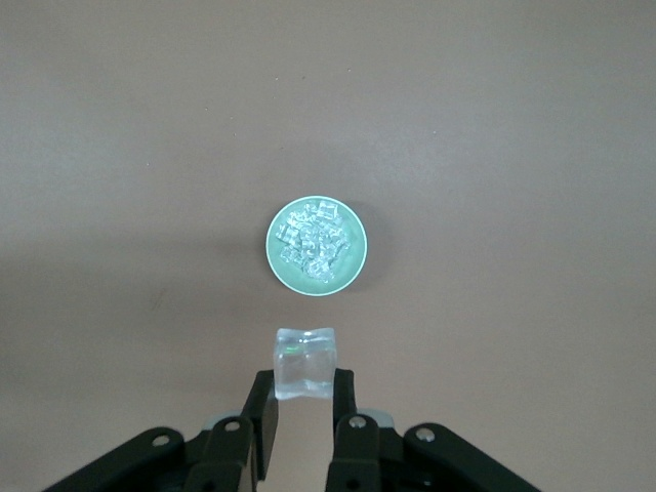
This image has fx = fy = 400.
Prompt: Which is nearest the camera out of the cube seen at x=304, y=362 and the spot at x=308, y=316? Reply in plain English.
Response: Of the spot at x=308, y=316 and the cube seen at x=304, y=362, the one nearer the lens is the cube seen at x=304, y=362.

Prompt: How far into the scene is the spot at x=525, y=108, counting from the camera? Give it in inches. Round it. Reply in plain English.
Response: Relative to the camera, the spot at x=525, y=108 sits at a depth of 22 inches.

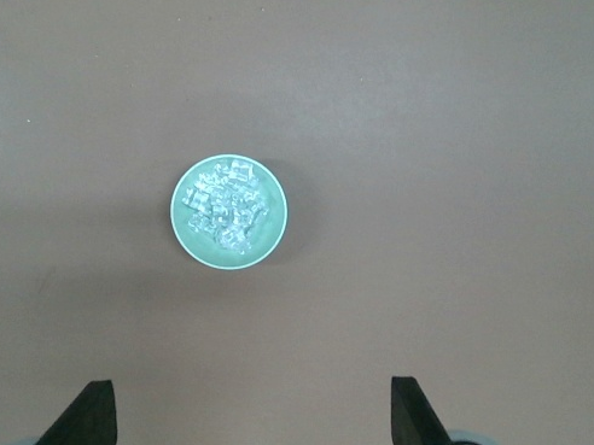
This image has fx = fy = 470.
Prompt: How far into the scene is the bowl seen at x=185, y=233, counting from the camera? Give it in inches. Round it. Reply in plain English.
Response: Relative to the camera, the bowl seen at x=185, y=233 sits at a depth of 22 inches.

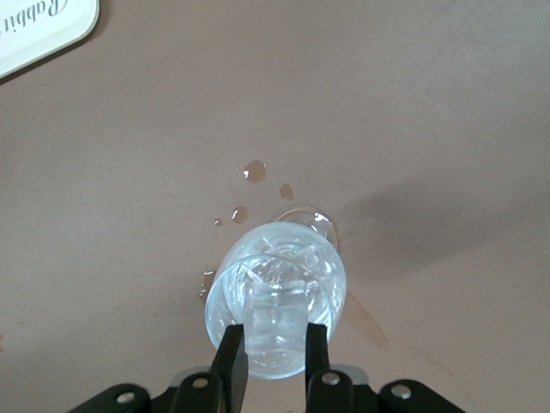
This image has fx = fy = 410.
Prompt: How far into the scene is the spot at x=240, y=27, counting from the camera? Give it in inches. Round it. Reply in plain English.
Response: Relative to the camera, the spot at x=240, y=27 sits at a depth of 15 inches.

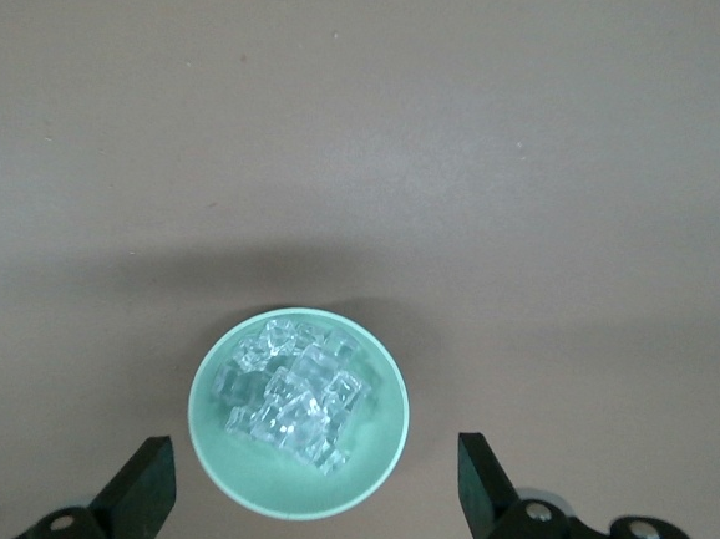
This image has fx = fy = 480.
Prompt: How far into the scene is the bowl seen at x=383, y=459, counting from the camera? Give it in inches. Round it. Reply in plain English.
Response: Relative to the camera, the bowl seen at x=383, y=459 sits at a depth of 12 inches.

